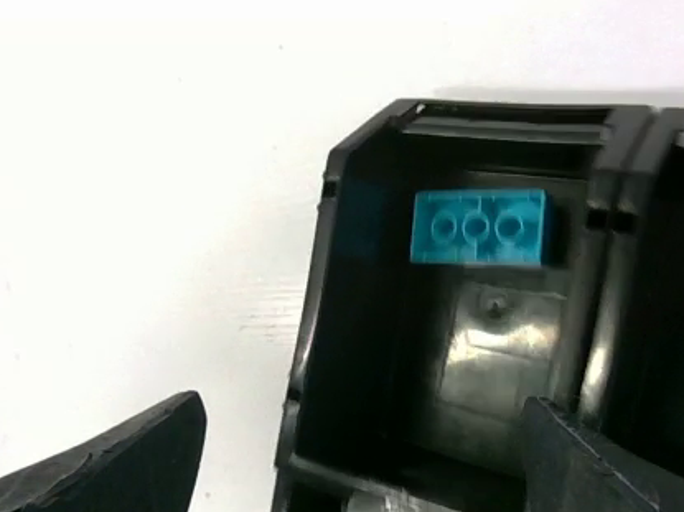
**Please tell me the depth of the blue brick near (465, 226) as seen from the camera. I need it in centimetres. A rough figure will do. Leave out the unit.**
30

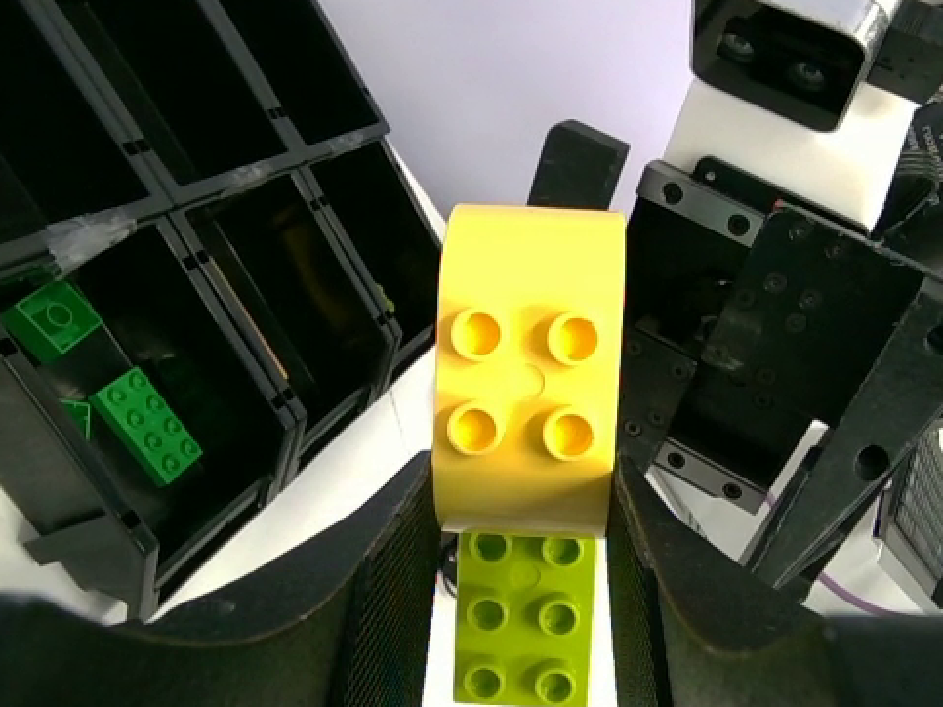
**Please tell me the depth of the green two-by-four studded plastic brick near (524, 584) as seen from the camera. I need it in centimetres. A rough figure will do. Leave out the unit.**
15

